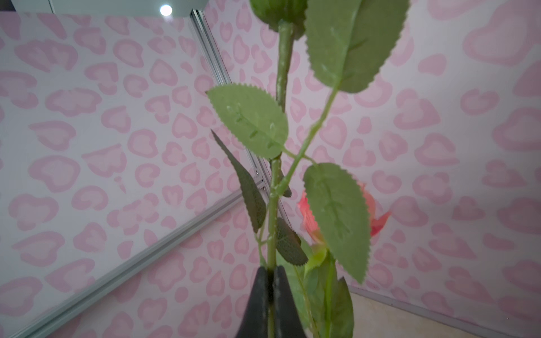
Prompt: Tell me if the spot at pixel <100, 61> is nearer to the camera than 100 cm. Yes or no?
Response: Yes.

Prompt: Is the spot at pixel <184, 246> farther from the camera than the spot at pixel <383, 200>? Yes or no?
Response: Yes.

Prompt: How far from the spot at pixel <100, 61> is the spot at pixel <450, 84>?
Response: 73.6 cm.

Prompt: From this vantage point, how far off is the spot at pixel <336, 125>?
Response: 46.4 cm.

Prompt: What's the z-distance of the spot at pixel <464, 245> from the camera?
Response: 37.2 cm.

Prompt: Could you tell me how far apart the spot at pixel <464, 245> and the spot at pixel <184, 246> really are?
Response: 64.0 cm.

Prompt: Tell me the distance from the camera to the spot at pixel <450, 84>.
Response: 30.9 cm.

